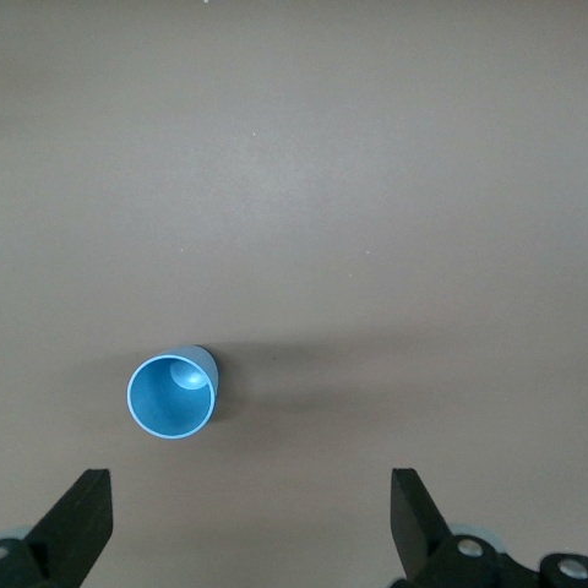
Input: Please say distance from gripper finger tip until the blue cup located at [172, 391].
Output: About 36.5 centimetres.
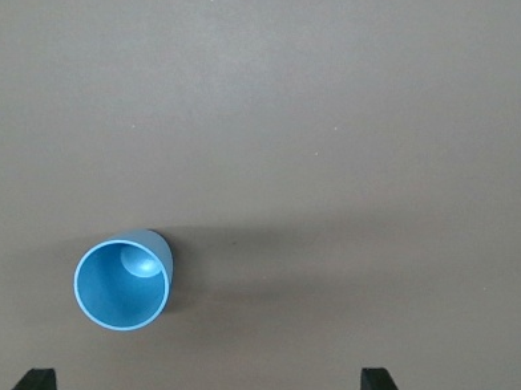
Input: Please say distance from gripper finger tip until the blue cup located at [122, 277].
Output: About 37.2 centimetres.
